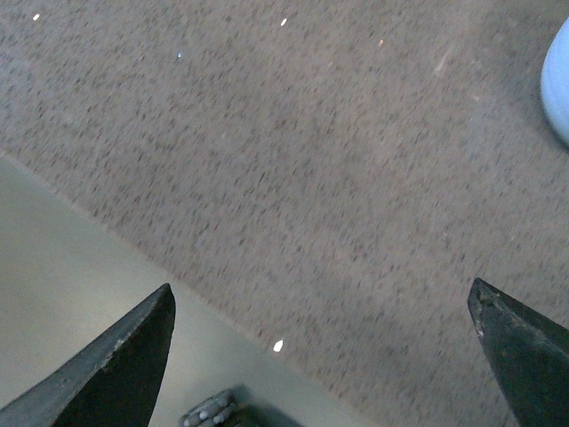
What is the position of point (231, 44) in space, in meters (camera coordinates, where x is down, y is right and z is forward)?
(-0.127, -0.038, 0.258)

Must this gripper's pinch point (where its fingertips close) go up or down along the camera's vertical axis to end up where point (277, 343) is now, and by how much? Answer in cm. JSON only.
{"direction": "down", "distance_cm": 5.0}

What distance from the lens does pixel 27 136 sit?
227 millimetres

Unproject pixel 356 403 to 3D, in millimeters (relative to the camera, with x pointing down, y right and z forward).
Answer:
(102, 40, 195)

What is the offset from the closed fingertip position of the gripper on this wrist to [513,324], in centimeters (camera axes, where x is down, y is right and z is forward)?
(0.3, 4.4, -2.0)

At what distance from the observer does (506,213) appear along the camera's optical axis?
0.767 feet

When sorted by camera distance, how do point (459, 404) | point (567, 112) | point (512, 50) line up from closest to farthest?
1. point (459, 404)
2. point (567, 112)
3. point (512, 50)

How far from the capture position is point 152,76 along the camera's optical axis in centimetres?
24.5

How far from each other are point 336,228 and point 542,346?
15.2 cm

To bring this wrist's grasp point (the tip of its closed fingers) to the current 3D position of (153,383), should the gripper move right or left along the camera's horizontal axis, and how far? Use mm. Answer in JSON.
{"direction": "left", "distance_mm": 41}

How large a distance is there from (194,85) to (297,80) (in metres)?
0.072

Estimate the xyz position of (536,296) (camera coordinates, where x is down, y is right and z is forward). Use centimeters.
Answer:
(4.9, 15.7, 21.9)

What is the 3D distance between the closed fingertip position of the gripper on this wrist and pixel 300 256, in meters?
0.115

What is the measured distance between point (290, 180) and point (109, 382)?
0.176 m

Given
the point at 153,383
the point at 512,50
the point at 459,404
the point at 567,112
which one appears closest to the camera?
the point at 153,383

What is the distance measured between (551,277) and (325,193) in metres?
0.153

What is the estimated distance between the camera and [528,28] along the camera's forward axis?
0.282 m

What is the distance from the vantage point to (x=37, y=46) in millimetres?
247

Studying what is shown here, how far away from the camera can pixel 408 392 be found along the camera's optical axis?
198 mm

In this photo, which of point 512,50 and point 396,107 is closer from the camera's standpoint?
point 396,107

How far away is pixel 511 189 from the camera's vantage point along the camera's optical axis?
0.786ft

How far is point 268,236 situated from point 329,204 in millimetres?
44

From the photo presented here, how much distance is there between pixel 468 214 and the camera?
232 millimetres

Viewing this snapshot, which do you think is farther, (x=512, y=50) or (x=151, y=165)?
(x=512, y=50)

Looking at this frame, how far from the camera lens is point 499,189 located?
0.239 meters

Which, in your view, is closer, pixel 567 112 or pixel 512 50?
pixel 567 112

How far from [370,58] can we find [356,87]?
2.9 centimetres
